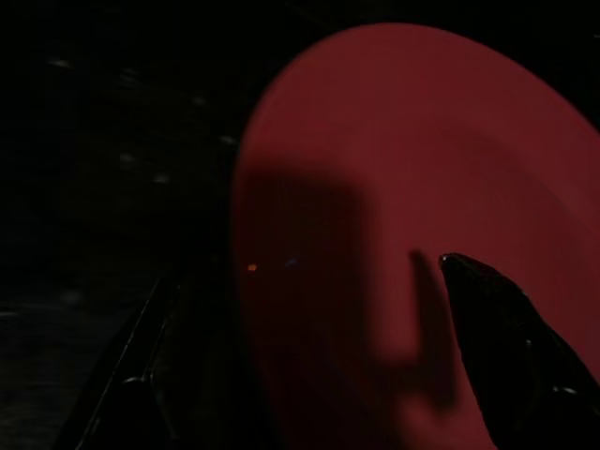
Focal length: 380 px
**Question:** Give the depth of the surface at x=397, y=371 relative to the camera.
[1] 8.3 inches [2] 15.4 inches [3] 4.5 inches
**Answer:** 3

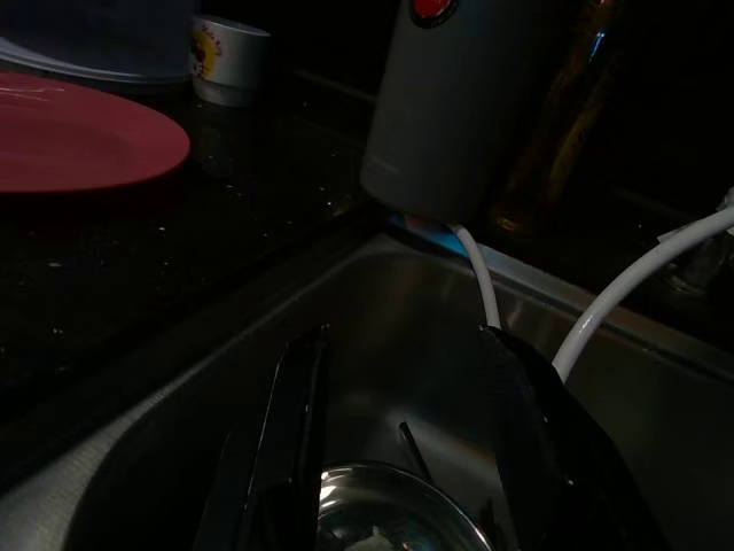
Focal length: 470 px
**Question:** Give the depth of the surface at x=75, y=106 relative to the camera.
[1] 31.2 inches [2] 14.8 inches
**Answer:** 2

